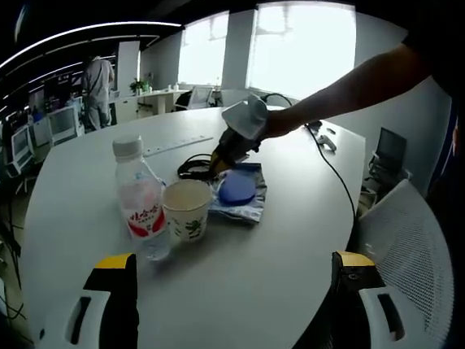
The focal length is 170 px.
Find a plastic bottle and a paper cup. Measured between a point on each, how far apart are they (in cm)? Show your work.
Plastic bottle: pixel (139, 188), depth ~ 15.9 cm
Paper cup: pixel (188, 198), depth ~ 26.1 cm
Difference in the image plane ~ 3.3 cm
Depth difference = 26.1 - 15.9 = 10.2 cm
Total distance = sqrt(difference in the image plane**2 + depth difference**2) = sqrt(3.3**2 + 10.2**2) = 10.7 cm
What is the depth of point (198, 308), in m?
0.17
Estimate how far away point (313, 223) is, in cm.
31.4
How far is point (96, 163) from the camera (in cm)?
44.1
